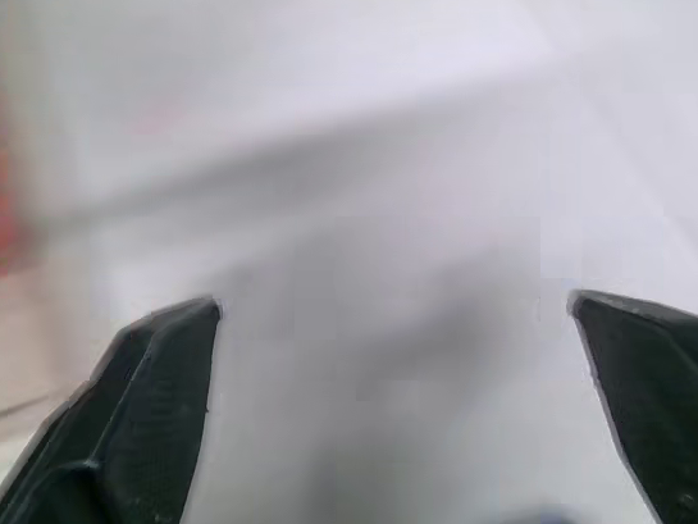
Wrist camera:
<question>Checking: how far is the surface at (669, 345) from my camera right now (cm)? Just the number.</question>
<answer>7.3</answer>
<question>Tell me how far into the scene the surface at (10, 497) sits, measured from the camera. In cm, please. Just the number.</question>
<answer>5.3</answer>
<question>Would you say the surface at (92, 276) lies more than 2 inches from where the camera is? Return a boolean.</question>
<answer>true</answer>
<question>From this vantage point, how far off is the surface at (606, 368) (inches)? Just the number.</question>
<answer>3.6</answer>
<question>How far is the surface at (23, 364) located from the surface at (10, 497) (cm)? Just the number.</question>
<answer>8.7</answer>
